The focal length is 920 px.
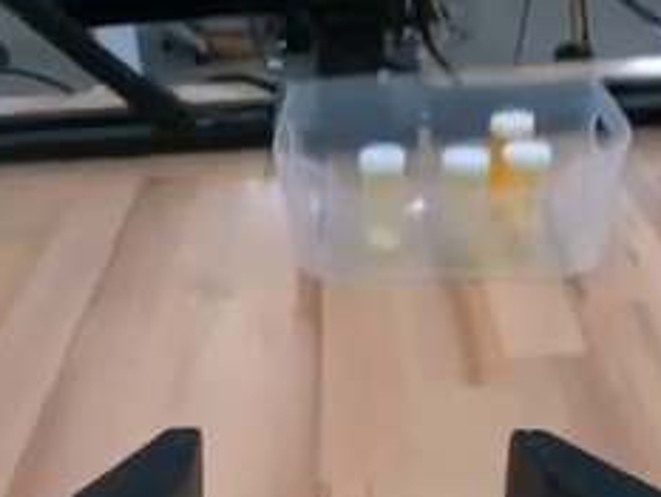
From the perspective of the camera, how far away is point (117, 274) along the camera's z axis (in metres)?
0.58

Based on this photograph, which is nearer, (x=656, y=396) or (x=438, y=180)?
(x=656, y=396)

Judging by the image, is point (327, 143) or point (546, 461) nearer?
point (546, 461)

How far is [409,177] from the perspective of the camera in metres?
0.53

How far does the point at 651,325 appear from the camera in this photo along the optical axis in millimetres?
493

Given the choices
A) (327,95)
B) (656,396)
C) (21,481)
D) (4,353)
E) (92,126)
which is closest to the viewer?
(21,481)

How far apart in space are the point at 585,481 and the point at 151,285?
491mm

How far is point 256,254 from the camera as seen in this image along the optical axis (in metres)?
0.59

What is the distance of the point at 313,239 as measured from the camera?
0.54 m

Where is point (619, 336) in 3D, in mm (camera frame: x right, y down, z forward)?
(151, 47, 486)

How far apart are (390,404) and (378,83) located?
10.37 inches

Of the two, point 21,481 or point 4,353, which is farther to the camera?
point 4,353

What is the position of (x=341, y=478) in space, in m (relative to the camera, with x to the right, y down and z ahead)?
(0.005, 0.101, 0.397)

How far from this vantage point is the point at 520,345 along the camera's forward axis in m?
0.48

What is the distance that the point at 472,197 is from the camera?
1.735 feet

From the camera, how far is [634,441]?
41.1 cm

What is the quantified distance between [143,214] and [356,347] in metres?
0.23

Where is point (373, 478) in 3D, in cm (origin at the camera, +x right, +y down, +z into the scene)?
(1.8, 10.0, 39.6)

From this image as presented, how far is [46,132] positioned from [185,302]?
0.993 ft

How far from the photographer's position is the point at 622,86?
78.6 centimetres

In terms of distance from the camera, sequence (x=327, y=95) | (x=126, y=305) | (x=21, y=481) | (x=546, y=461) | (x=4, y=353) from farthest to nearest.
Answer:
(x=327, y=95) → (x=126, y=305) → (x=4, y=353) → (x=21, y=481) → (x=546, y=461)

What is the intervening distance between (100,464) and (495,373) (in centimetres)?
19.8

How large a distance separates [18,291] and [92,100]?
0.36 m
